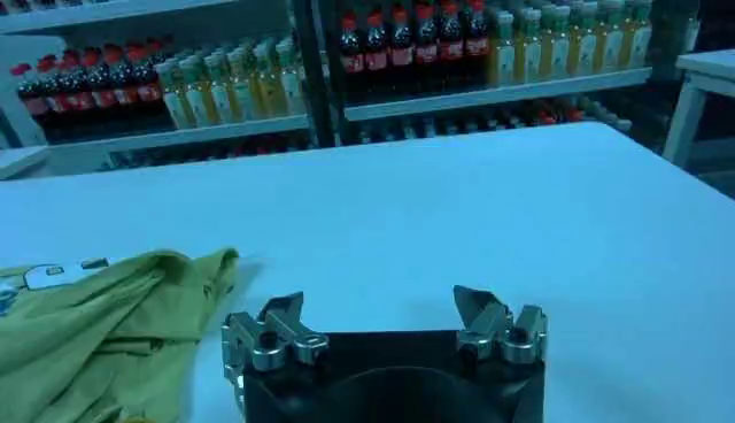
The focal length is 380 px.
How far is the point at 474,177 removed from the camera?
1.703ft

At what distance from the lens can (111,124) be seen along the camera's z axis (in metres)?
1.19

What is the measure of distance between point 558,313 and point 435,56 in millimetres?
956

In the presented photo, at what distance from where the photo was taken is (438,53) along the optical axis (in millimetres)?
1092

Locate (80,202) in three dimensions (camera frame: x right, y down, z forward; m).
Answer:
(-0.466, -0.026, 0.602)

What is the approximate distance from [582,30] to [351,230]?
1.02 meters

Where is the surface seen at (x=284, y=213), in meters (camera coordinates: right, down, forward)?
(-0.114, -0.007, 0.495)

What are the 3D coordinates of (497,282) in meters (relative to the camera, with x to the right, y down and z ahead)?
(0.113, 0.057, 0.342)

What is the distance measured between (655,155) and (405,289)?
0.42m

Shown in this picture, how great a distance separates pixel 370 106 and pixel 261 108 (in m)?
0.34

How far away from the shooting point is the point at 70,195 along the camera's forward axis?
0.63 metres

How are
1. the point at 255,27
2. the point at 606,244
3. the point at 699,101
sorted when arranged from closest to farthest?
the point at 606,244
the point at 699,101
the point at 255,27

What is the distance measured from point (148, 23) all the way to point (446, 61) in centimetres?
102.9

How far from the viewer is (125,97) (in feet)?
3.75

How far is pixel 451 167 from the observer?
1.820 ft

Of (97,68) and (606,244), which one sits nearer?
(606,244)

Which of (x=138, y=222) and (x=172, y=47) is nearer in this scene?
(x=138, y=222)

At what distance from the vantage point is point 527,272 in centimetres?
34.8

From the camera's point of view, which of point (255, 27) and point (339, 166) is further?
point (255, 27)

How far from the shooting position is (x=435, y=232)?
16.52 inches

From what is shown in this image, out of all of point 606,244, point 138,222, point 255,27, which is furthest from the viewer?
point 255,27

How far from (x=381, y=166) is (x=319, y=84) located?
53.6 cm

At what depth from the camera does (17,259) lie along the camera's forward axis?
1.553 ft
